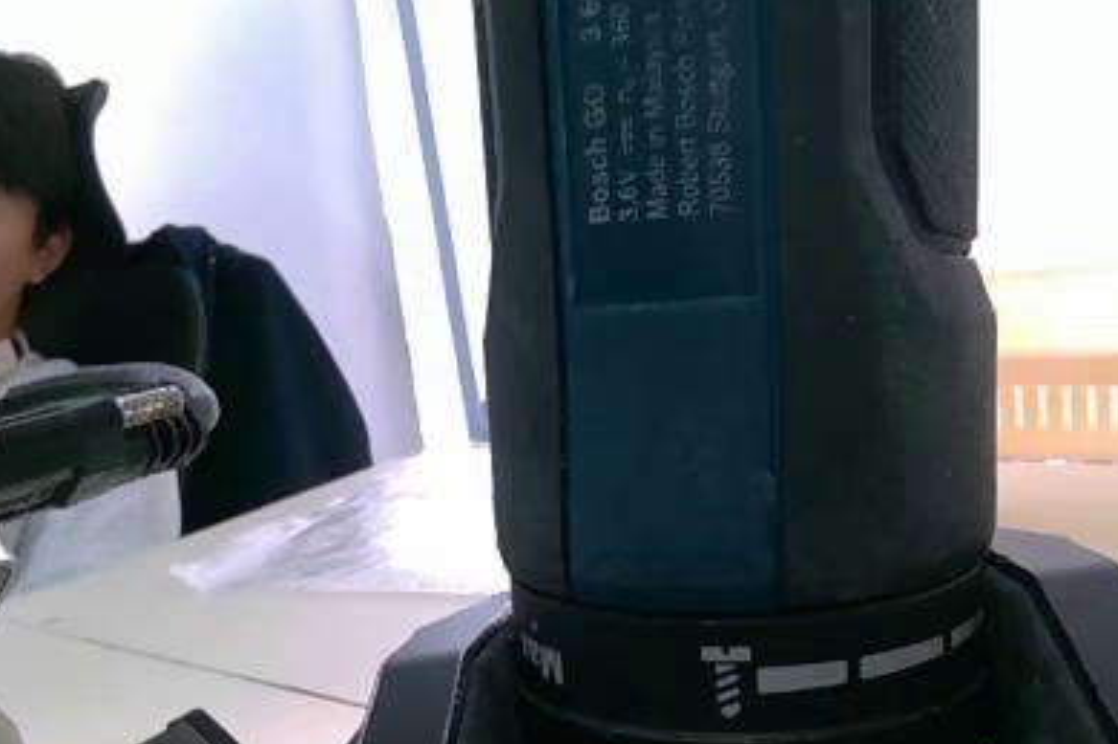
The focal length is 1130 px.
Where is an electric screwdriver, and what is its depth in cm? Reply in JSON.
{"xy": [740, 337], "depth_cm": 7.0}
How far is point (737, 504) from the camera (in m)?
0.072
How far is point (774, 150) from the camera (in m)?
0.067
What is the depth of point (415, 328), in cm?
110.5
